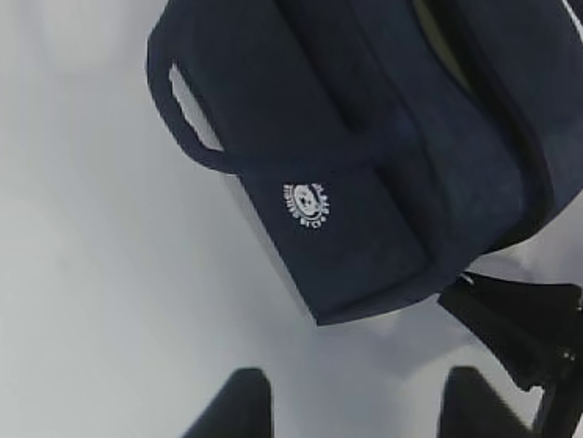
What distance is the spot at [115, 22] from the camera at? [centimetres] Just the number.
52.5
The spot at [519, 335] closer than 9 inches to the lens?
no
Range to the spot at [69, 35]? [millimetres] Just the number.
516
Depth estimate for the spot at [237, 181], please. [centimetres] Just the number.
51.9
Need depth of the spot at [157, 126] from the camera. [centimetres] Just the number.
51.5
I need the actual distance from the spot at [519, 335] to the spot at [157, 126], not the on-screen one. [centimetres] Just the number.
26.9
